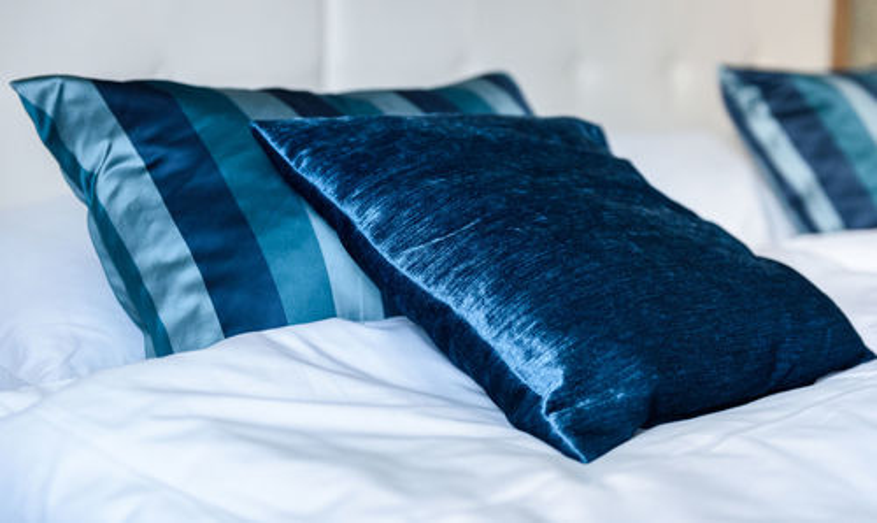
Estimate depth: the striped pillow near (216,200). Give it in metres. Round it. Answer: I'd estimate 1.37 metres.
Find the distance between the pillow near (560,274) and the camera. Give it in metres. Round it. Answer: I'd estimate 1.25 metres.
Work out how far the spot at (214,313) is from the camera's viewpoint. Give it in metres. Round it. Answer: It's roughly 1.34 metres from the lens.
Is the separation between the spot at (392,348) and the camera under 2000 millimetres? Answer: yes
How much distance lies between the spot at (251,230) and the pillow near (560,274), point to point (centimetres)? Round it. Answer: Around 30 centimetres, point to point.
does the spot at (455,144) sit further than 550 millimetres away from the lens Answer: yes
